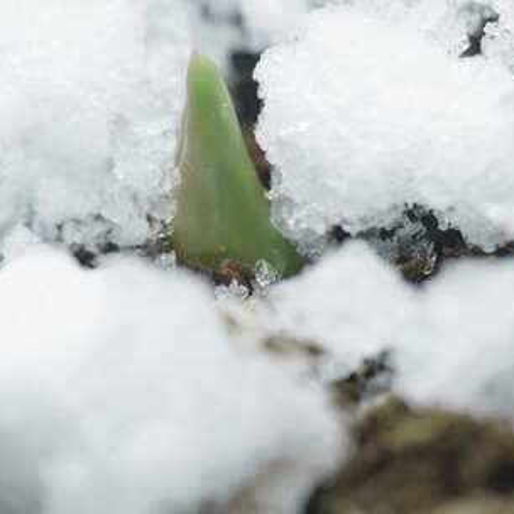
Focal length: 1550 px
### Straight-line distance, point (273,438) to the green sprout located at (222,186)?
Approx. 3.7 centimetres.

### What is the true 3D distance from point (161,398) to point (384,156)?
Approx. 4.3 centimetres.

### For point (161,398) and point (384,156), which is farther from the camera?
Point (384,156).

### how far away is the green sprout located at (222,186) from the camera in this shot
Approx. 16.5 centimetres.

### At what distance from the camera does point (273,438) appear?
Approx. 13.7 centimetres.

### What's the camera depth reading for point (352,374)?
Approx. 15.0 centimetres.

